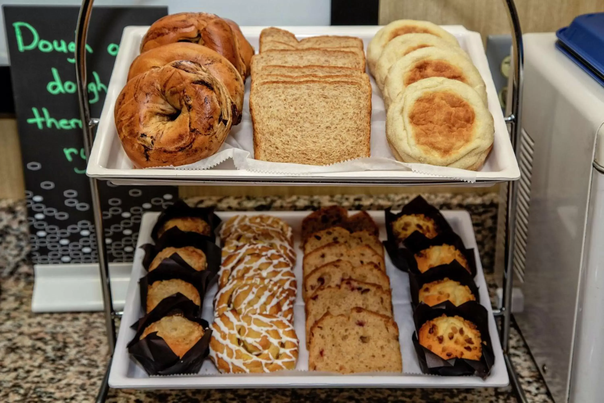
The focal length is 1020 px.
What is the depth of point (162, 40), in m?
0.978
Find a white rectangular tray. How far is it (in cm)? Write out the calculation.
Pixel: (225, 170)
Edges: (95, 137), (503, 122)
Span in the image = sqrt((503 - 95)**2 + (137 - 122)**2) = 408 px
Real span ~ 36.5 cm
Depth = focal length * real span / span in the image = 1020 * 36.5 / 408 = 91.2 cm
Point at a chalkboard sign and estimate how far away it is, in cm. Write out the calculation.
Pixel: (64, 131)
Edges: (57, 8), (84, 261)
Span in the image = sqrt((84 - 57)**2 + (261 - 8)**2) = 254 px
Real span ~ 28.5 cm
Depth = focal length * real span / span in the image = 1020 * 28.5 / 254 = 114.4 cm
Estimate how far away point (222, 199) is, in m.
1.211
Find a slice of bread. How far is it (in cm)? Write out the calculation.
Pixel: (311, 121)
Edges: (252, 121), (370, 119)
Span in the image = sqrt((370 - 252)**2 + (121 - 119)**2) = 118 px
Real span ~ 11.0 cm
Depth = focal length * real span / span in the image = 1020 * 11.0 / 118 = 95.1 cm
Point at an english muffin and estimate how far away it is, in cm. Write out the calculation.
Pixel: (440, 125)
Edges: (387, 114), (493, 136)
Span in the image = sqrt((493 - 387)**2 + (136 - 114)**2) = 108 px
Real span ~ 9.6 cm
Depth = focal length * real span / span in the image = 1020 * 9.6 / 108 = 90.7 cm
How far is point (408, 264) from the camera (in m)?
1.089
